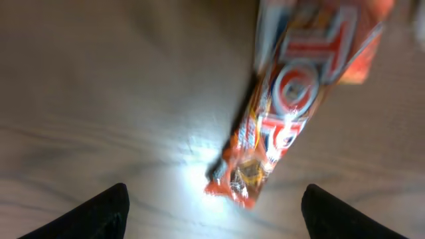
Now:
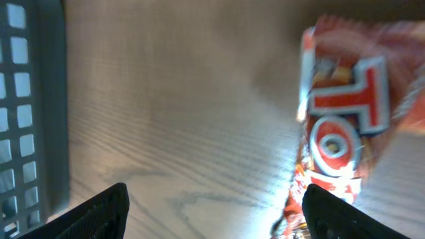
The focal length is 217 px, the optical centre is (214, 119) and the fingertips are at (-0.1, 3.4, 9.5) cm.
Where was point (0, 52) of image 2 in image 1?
out of view
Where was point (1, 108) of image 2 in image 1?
out of view
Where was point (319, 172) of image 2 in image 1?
[274, 113]
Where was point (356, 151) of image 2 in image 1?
[312, 93]
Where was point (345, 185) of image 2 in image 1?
[294, 124]
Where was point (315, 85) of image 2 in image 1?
[290, 31]
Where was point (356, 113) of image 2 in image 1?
[323, 58]
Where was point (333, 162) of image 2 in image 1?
[289, 105]
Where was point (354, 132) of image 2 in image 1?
[316, 76]
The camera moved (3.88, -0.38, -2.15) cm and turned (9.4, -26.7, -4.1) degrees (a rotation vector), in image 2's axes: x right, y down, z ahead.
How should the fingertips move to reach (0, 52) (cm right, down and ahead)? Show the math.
In image 1: out of view, so can't triangulate
Estimated depth ≈ 21.2 cm
Right of the camera ≈ -21.1 cm
Down from the camera ≈ -6.6 cm
Offset = (right, down, depth) − fingertips = (-21.1, -6.6, 21.2) − (-0.1, 3.4, 9.5) = (-21.0, -10.0, 11.7) cm
Is that point where the fingertips would close? no
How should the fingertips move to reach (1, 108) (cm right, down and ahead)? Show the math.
In image 1: out of view, so can't triangulate
Estimated depth ≈ 22.3 cm
Right of the camera ≈ -22.2 cm
Down from the camera ≈ -1.2 cm
Offset = (right, down, depth) − fingertips = (-22.2, -1.2, 22.3) − (-0.1, 3.4, 9.5) = (-22.1, -4.6, 12.8) cm
Is that point where the fingertips would close? no
